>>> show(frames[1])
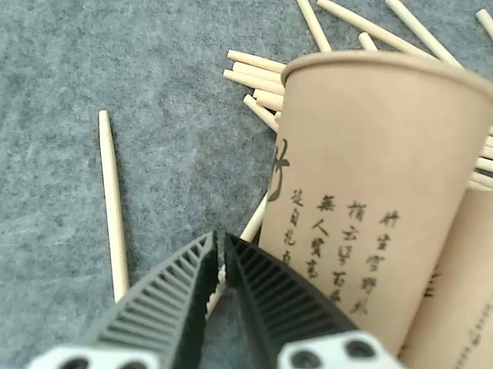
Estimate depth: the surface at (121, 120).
168 mm
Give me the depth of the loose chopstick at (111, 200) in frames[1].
160 mm
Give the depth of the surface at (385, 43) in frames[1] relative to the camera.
183 mm
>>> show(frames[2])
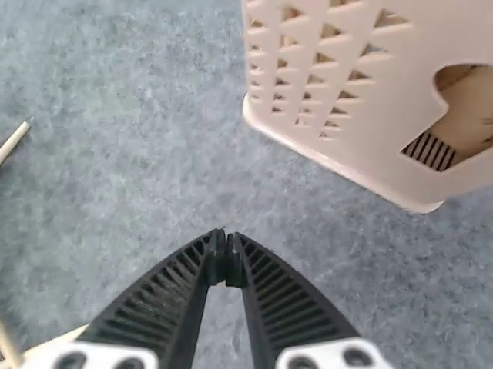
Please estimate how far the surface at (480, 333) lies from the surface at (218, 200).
167 mm
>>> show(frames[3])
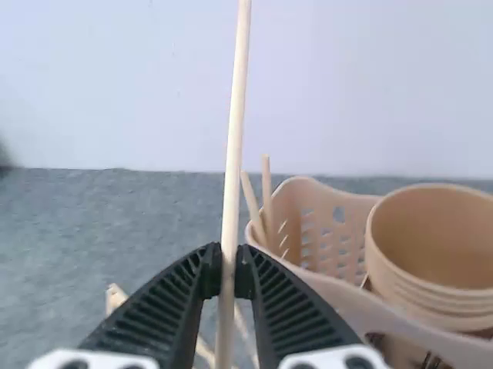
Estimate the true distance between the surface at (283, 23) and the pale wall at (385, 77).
137 mm
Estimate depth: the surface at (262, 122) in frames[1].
178 mm
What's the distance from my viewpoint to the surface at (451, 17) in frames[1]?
186 mm
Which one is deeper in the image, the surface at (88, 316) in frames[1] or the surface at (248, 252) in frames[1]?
the surface at (88, 316) in frames[1]
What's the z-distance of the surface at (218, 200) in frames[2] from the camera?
220 mm
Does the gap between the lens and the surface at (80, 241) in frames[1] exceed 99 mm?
yes
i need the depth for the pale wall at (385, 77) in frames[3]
420 mm
